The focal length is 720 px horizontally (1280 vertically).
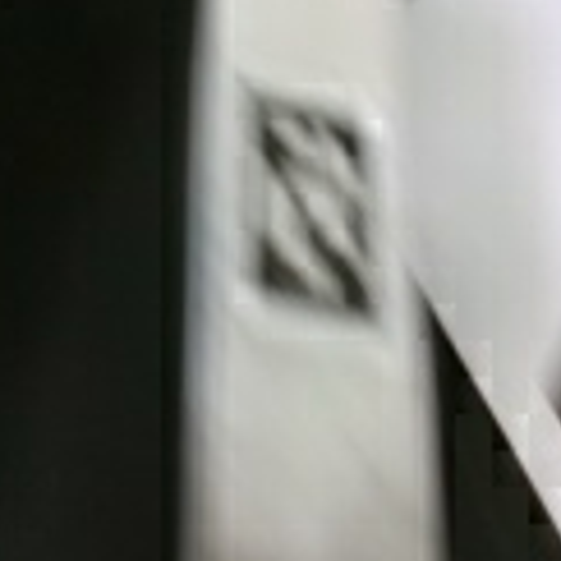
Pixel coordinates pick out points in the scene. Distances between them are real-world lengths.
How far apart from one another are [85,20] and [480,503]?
0.10 metres

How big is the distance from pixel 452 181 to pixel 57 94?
0.284 feet

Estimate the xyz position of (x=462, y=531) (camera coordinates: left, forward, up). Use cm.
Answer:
(-3.4, 14.3, -2.7)

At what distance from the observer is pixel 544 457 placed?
151mm

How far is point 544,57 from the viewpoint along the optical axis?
177 mm

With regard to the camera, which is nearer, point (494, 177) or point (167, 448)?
point (167, 448)

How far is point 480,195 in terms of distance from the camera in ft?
0.54

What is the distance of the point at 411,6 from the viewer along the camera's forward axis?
0.567 ft

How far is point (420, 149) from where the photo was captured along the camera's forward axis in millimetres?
163

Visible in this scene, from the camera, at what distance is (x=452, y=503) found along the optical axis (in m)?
0.14

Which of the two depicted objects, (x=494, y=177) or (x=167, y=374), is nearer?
(x=167, y=374)

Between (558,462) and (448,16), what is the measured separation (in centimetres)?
6.3

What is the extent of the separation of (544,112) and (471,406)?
49 mm

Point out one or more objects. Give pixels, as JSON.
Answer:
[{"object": "leg", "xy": [296, 140]}]

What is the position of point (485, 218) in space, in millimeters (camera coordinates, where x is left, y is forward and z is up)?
(-45, 162, 8)

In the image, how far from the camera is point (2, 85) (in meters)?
0.15

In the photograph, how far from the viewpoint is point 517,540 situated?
0.14m
